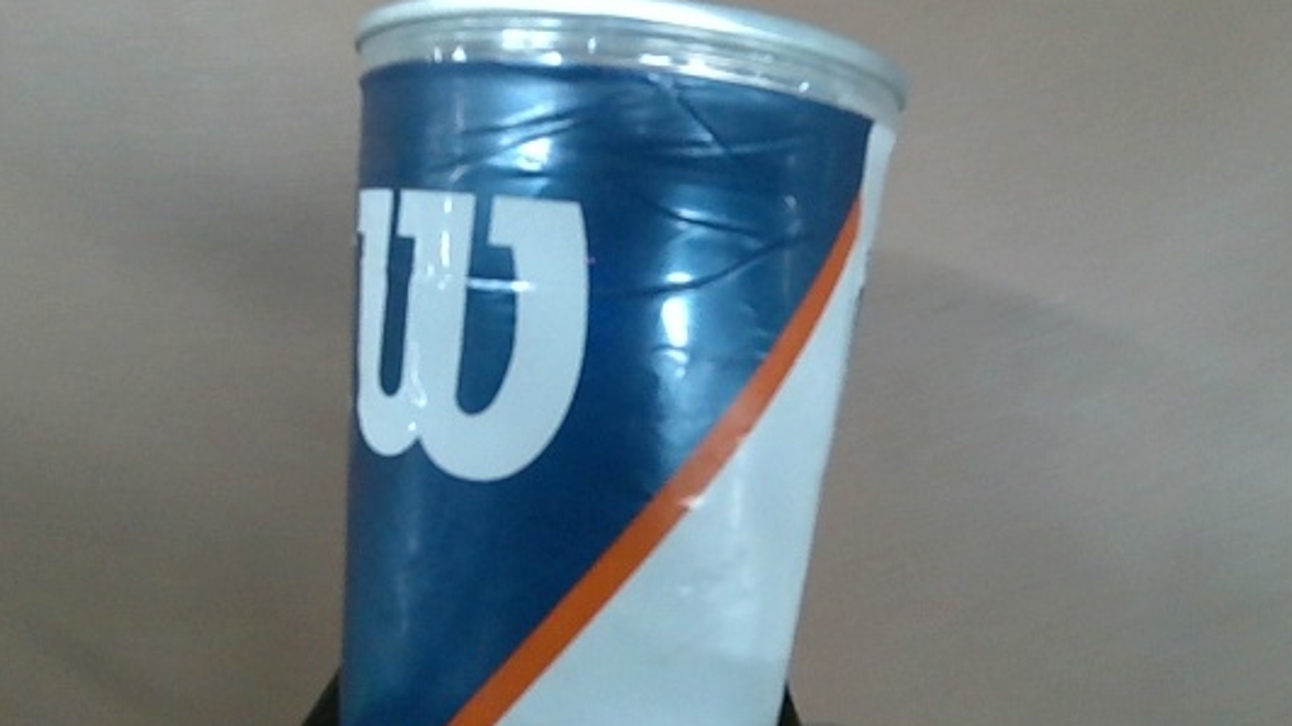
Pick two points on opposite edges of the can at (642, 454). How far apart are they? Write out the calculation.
Physical size ≈ 5.0 cm
Edges: (353, 446), (824, 460)
Size in the image = √((824 - 353)² + (460 - 446)²) = 471 px
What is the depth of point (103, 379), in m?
0.262
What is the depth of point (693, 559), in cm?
9.1
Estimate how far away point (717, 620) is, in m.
0.094
